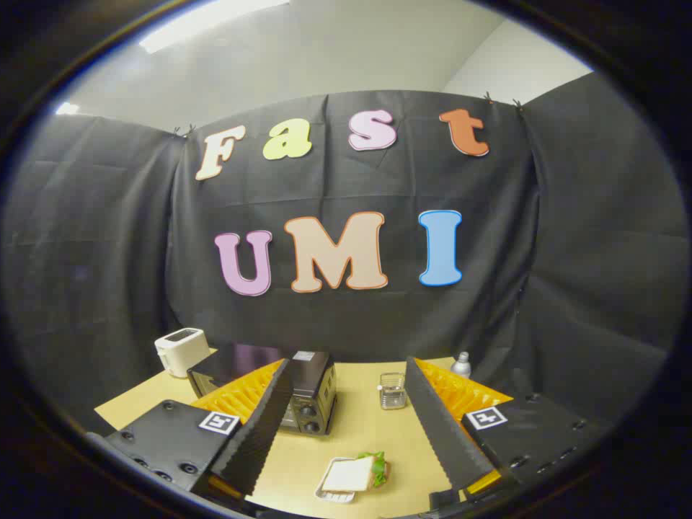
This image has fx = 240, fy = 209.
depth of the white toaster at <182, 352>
66.1 centimetres
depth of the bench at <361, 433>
45.4 centimetres
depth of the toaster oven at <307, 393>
41.0 centimetres
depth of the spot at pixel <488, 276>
77.9 centimetres
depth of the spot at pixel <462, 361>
52.0 centimetres
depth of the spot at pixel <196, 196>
96.7 centimetres
